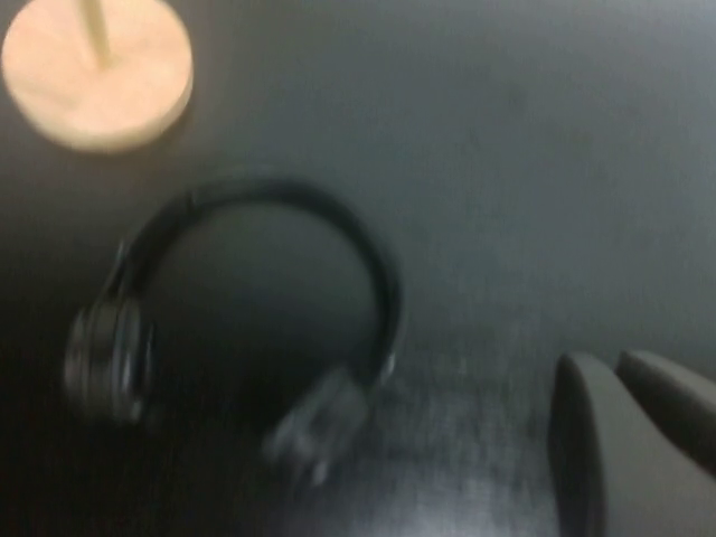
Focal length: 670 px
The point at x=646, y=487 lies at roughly 7 centimetres from the camera.
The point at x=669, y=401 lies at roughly 9 centimetres from the camera.
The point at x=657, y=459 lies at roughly 8 centimetres from the camera.
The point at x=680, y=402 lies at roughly 9 centimetres from the camera.
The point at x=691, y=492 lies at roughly 7 centimetres from the camera.
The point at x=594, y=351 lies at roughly 34 centimetres from the camera.
